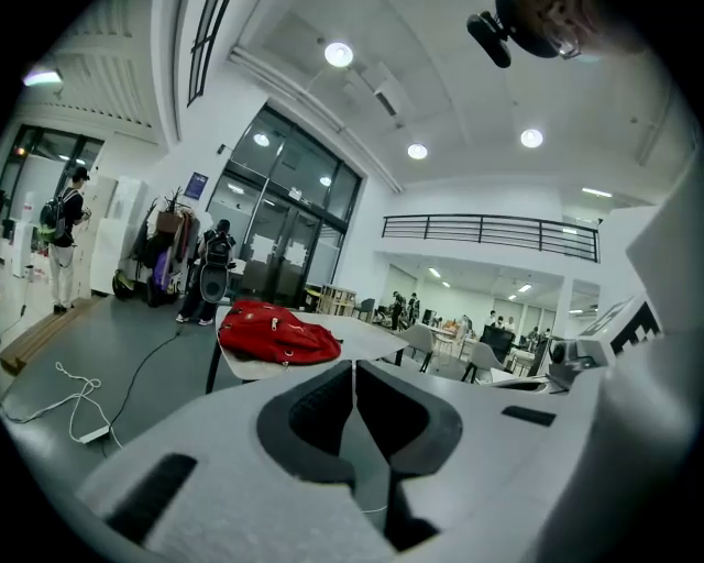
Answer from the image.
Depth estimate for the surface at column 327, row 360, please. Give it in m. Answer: 0.59 m
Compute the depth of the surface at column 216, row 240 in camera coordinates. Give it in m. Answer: 1.56 m
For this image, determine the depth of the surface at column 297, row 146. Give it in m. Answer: 3.37 m
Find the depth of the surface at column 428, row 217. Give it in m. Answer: 4.58 m
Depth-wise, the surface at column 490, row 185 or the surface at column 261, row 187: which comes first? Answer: The surface at column 261, row 187
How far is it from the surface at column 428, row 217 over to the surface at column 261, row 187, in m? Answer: 4.52 m
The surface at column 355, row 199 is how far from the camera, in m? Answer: 4.98 m
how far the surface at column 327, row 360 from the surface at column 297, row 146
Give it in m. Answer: 4.75 m
